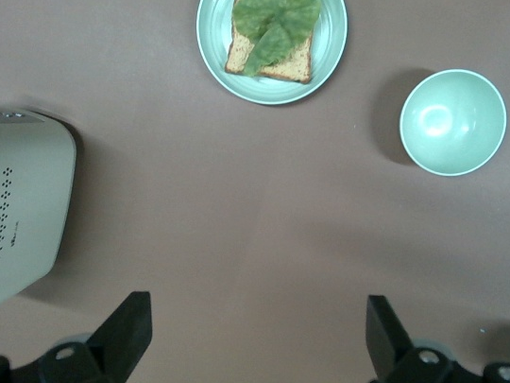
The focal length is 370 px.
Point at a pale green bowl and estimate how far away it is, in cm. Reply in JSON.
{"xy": [452, 124], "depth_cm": 50.6}
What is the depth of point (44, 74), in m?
0.521
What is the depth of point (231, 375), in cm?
59.0
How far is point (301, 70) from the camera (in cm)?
48.9
